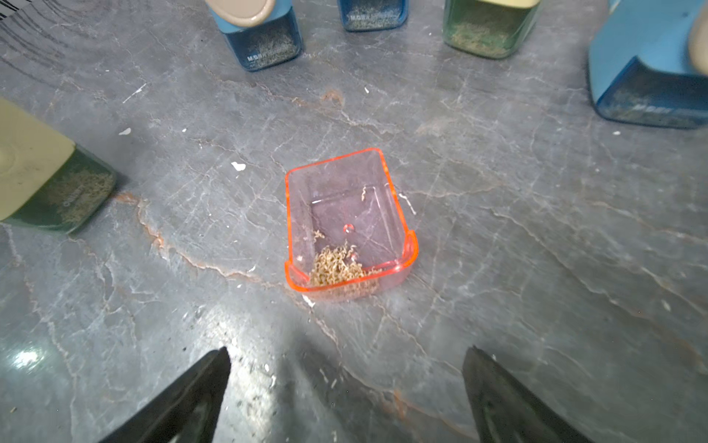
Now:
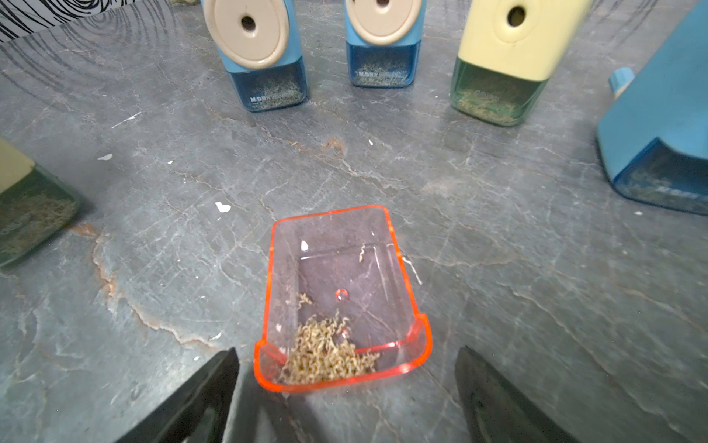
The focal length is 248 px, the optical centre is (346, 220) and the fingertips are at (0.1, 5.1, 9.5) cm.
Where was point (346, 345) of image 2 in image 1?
[354, 264]
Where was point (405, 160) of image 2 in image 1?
[400, 104]
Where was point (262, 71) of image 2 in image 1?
[255, 28]
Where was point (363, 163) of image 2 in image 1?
[361, 112]
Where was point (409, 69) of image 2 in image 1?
[402, 6]
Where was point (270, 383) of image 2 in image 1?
[300, 286]
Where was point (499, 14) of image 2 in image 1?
out of view
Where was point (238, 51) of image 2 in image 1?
[229, 9]
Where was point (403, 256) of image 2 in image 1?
[400, 192]
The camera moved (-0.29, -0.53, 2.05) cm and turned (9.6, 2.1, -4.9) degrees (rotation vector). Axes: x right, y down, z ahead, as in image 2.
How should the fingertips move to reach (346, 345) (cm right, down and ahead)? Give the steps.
Match in image 1: (354, 264)
Lens distortion: small, but non-square pixels can throw off triangulation
Estimated depth ≈ 10.5 cm
Right of the camera ≈ 0.0 cm
Down from the camera ≈ 4.9 cm
Offset = (right, down, depth) − fingertips = (0.0, 4.9, 10.5) − (0.1, 5.1, 9.5) = (-0.1, -0.2, 1.0) cm
Would the fingertips close on that exact spot? maybe
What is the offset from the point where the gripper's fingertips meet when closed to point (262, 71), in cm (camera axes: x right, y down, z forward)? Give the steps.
Match in image 1: (255, 28)
Lens distortion: small
Corrected for the turn = (255, 28) rotated by (-9.6, -2.1, 4.9) degrees = (268, 79)
Shift in y = 79 − 71 = 8 px, too small to triangulate
Estimated depth ≈ 17.5 cm
Right of the camera ≈ -5.9 cm
Down from the camera ≈ -9.8 cm
Offset = (right, down, depth) − fingertips = (-5.9, -9.8, 17.5) − (0.1, 5.1, 9.5) = (-6.0, -14.9, 8.0) cm
Would the fingertips close on that exact spot? no
